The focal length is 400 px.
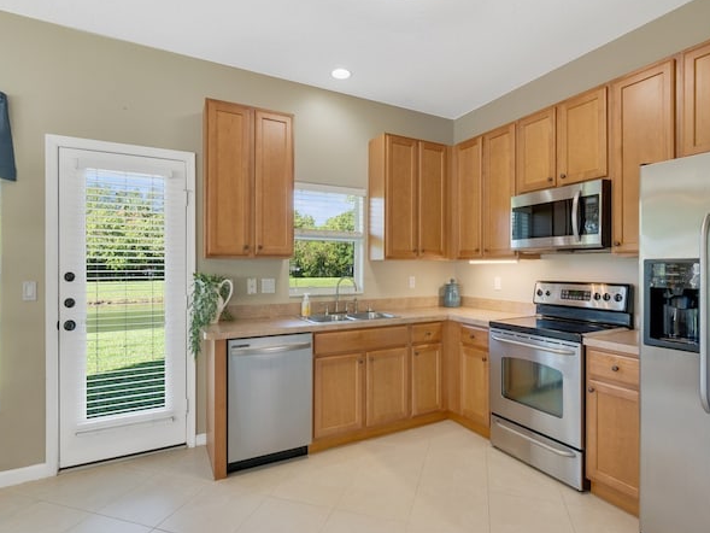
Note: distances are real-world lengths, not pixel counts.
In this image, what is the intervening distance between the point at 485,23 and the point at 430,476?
2948mm

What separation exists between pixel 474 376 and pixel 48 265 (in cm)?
313

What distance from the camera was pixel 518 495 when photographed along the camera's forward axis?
7.84 ft

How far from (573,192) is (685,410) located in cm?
151

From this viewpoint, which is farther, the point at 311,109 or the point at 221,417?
the point at 311,109

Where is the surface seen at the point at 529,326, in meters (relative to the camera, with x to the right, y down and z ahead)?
(1.23, 0.42, 2.81)

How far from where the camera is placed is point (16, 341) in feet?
8.49

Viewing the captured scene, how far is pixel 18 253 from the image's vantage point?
8.50 feet

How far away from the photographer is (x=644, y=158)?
7.87ft

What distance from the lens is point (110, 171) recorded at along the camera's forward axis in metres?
2.84

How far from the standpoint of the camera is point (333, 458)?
2.89m

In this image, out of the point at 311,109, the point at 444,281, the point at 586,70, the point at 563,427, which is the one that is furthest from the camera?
the point at 444,281

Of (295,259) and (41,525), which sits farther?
(295,259)

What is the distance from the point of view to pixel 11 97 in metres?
2.59

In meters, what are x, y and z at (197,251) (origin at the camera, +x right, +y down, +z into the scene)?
(-1.18, -0.11, 3.08)

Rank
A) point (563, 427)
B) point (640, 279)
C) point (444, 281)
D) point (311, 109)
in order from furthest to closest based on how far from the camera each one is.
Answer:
point (444, 281) → point (311, 109) → point (563, 427) → point (640, 279)

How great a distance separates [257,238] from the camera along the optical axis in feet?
9.91

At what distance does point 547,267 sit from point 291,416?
2344mm

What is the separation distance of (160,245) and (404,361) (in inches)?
81.3

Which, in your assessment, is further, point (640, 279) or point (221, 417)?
point (221, 417)

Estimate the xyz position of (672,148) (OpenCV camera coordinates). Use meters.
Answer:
(1.80, -0.67, 2.26)

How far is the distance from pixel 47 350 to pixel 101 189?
3.62ft

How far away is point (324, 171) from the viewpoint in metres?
3.63
